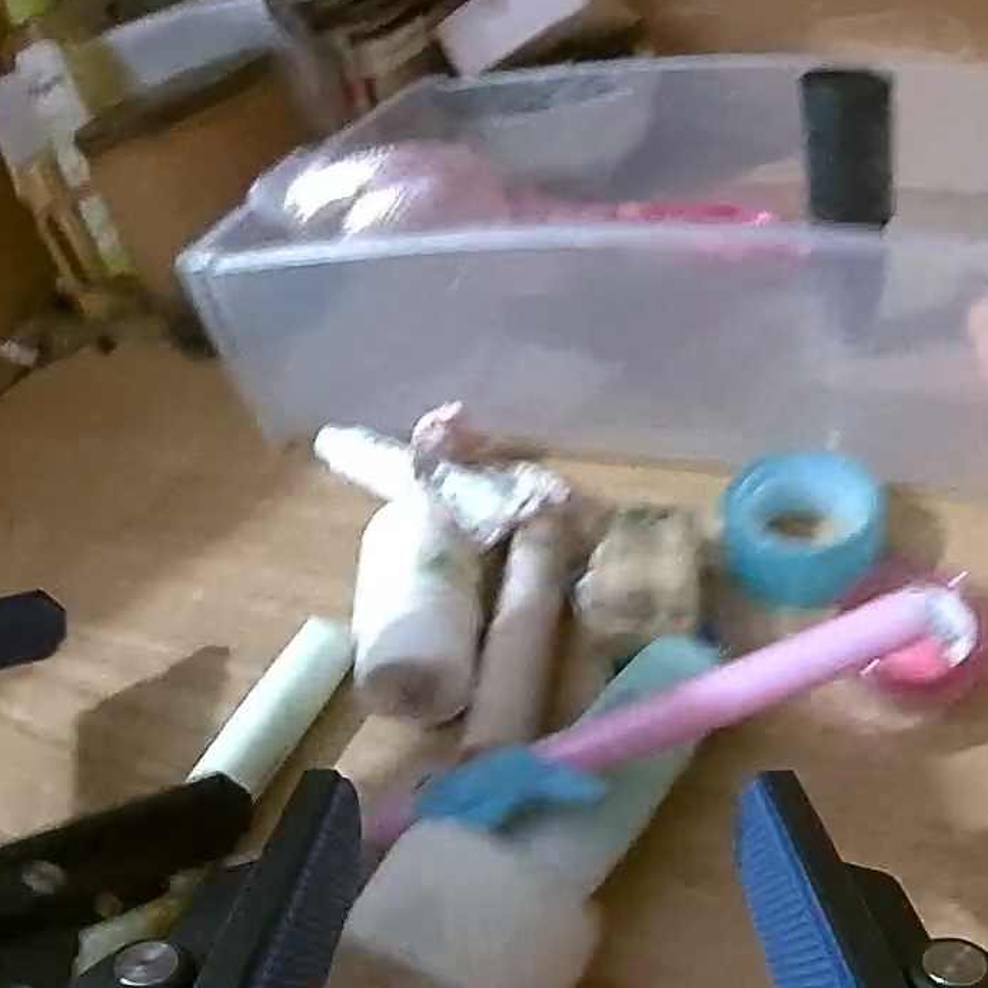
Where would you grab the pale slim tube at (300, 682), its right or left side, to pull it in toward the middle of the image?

Right

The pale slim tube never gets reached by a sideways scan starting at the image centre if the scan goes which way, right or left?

Right

